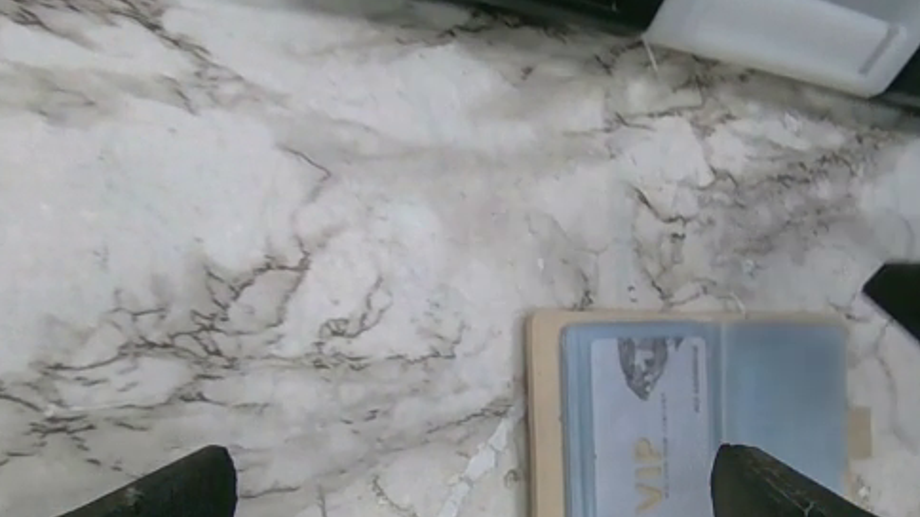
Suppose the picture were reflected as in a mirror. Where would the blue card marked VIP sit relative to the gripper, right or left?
left
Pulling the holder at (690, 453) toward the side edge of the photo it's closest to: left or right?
right
